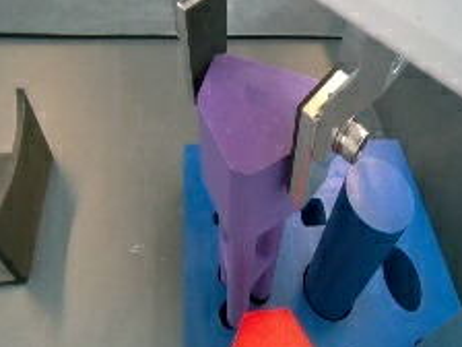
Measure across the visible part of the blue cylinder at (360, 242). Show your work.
Actual size ≈ 3.8 cm
Opposite edges: (326, 227), (386, 254)
Size in the image = √((386 - 326)² + (254 - 227)²) = 66 px
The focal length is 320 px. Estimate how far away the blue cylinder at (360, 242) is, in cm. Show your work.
Depth = focal length · actual size / size in the image = 320 · 3.8 / 66 = 18.4 cm
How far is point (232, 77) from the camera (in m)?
0.146
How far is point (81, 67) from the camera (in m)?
0.437
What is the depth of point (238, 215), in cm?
14.2
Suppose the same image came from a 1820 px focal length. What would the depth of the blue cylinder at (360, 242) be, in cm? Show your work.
Depth = focal length · actual size / size in the image = 1820 · 3.8 / 66 = 104.8 cm
